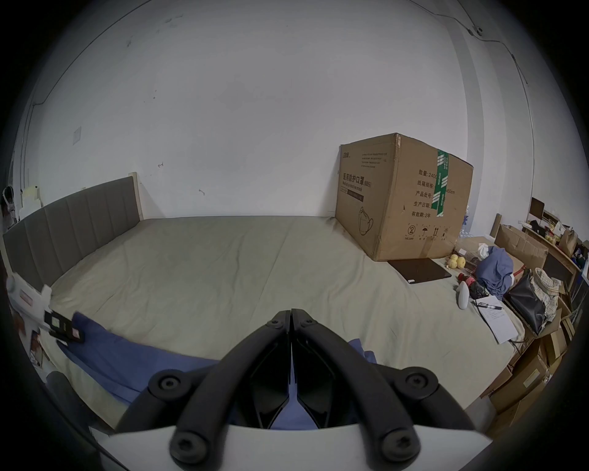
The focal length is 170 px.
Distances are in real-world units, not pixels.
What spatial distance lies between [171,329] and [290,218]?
0.90m

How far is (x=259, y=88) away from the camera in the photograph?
2.705ft

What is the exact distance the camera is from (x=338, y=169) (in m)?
1.09

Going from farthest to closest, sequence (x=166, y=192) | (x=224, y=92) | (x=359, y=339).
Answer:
(x=166, y=192), (x=224, y=92), (x=359, y=339)

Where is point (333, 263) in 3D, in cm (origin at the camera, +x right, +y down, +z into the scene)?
(14.3, 10.2, 62.5)

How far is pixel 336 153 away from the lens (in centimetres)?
104.5

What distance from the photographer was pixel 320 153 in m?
1.04

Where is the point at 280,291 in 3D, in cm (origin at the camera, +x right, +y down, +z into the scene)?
(-3.9, 15.7, 47.5)

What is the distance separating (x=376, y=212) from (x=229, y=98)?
1091 millimetres

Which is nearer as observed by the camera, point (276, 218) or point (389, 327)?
point (389, 327)

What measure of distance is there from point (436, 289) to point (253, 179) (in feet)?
3.68

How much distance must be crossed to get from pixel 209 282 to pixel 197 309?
0.376 ft

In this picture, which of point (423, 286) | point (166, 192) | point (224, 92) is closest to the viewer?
point (423, 286)

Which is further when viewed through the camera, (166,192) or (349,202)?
(166,192)

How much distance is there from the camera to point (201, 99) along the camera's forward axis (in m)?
0.80

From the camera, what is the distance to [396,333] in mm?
332

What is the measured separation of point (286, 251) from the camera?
69.8 cm

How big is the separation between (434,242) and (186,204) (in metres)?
1.51

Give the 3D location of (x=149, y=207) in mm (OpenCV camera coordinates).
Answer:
(-1119, -222, 1035)

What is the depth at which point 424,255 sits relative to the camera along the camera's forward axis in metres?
0.67

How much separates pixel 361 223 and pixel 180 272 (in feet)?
2.56

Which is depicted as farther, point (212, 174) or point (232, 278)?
point (212, 174)

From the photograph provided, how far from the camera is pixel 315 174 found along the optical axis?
1.09 meters
